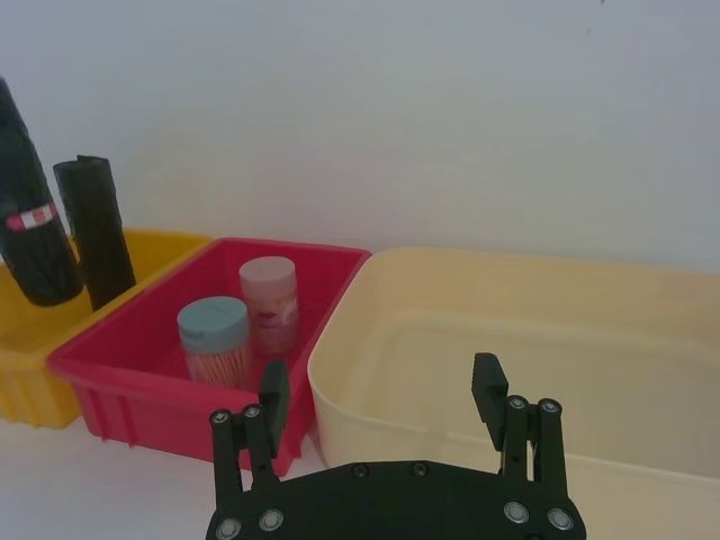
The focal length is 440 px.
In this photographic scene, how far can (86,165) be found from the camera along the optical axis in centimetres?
40.2

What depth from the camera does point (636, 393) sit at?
347mm

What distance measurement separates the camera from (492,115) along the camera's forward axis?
40.9cm

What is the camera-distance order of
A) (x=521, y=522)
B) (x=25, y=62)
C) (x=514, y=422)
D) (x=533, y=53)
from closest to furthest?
1. (x=521, y=522)
2. (x=514, y=422)
3. (x=533, y=53)
4. (x=25, y=62)

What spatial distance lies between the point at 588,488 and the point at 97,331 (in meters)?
0.330

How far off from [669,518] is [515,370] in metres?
0.172

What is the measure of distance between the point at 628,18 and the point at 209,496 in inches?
18.31

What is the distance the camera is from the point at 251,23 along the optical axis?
1.399 feet

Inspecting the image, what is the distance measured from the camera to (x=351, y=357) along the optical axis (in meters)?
0.370

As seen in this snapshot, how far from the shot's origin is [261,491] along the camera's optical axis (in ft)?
0.355

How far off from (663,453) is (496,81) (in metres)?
0.322

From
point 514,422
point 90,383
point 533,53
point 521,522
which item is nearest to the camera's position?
point 521,522

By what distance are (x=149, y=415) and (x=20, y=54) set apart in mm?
487

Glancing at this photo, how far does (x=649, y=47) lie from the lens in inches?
13.81

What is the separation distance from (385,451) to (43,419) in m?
0.267

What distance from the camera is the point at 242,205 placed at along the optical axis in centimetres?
52.7

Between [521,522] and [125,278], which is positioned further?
[125,278]

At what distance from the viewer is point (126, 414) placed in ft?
0.962

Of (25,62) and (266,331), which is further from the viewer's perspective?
(25,62)

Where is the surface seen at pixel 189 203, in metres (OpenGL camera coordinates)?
(-0.208, 0.083, -0.545)

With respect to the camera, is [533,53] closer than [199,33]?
Yes

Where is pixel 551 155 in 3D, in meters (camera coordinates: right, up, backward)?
(0.181, 0.107, -0.412)

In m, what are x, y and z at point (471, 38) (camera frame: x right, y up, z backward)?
(0.099, 0.201, -0.382)
